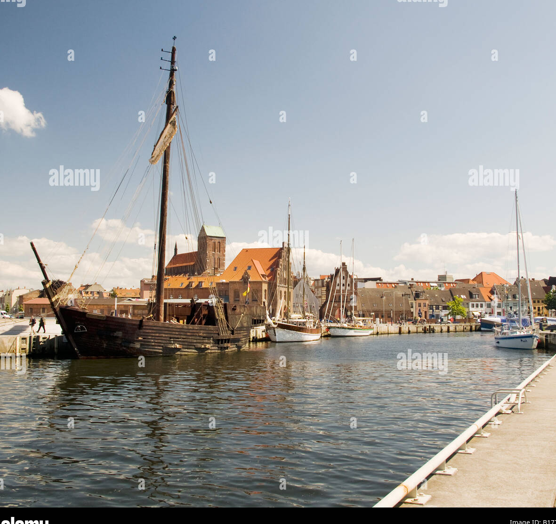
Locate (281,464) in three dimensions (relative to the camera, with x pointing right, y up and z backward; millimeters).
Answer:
(88, -5412, -12620)

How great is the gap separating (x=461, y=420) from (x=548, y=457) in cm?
907

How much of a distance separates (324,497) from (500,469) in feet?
12.5

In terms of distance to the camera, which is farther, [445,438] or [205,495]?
[445,438]

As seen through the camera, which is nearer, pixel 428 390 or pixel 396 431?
pixel 396 431

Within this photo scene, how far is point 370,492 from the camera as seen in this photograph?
34.5 feet

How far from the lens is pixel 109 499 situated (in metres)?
10.3

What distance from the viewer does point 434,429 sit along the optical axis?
16084mm

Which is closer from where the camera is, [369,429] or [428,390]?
[369,429]

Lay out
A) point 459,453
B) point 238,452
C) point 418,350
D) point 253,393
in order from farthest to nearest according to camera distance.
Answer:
point 418,350 → point 253,393 → point 238,452 → point 459,453

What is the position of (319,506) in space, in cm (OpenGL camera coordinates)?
(86, -504, -971)

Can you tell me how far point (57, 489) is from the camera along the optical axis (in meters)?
10.9

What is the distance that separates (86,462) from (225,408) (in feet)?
25.5

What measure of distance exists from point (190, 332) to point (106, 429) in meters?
27.3

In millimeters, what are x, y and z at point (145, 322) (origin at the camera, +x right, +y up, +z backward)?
(-11091, -5087, -39695)

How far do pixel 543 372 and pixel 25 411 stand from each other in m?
23.6

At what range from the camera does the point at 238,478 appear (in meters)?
11.5

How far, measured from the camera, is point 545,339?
5729 centimetres

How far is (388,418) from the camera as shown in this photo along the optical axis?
59.1 feet

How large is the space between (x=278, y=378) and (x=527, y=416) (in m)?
18.8

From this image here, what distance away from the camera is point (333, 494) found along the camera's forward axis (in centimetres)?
1046

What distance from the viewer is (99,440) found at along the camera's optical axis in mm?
14967

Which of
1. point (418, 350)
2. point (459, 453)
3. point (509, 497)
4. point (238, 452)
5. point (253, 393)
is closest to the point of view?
point (509, 497)
